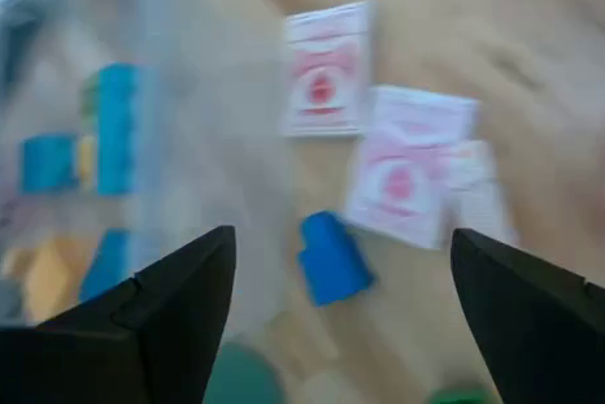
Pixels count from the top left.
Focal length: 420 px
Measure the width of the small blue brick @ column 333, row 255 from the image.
41 mm
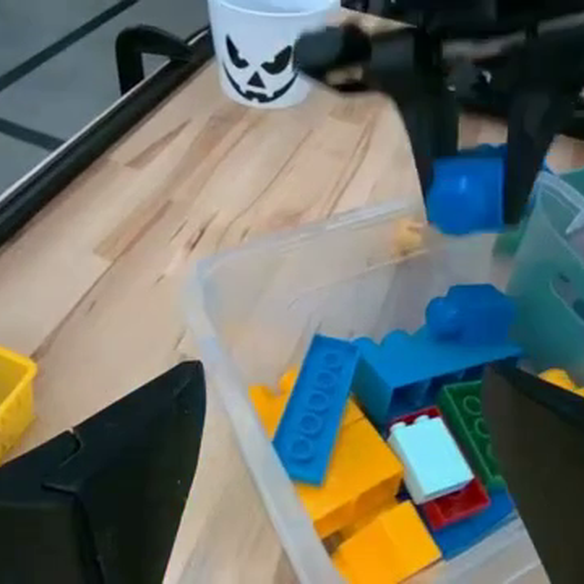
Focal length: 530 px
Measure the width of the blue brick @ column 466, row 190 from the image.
32 mm
